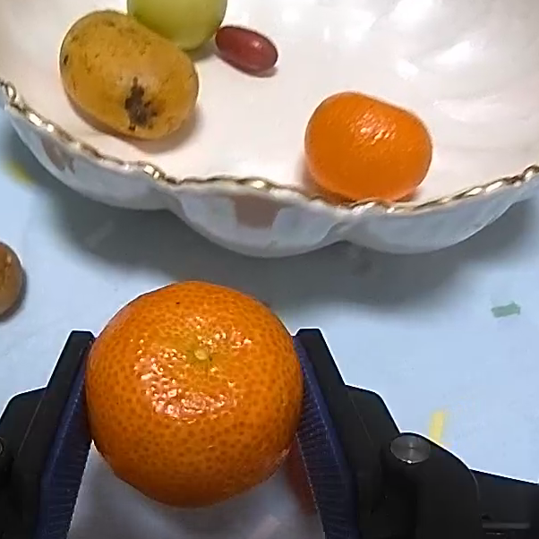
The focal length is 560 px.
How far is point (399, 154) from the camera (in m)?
0.178
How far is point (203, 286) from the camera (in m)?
0.109
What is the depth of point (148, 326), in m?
0.100
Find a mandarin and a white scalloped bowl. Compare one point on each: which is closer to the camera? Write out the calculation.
Mandarin: pixel (192, 372), depth ≈ 9.2 cm
White scalloped bowl: pixel (366, 1), depth ≈ 30.0 cm
Comparison: 9.2 < 30.0
Answer: mandarin
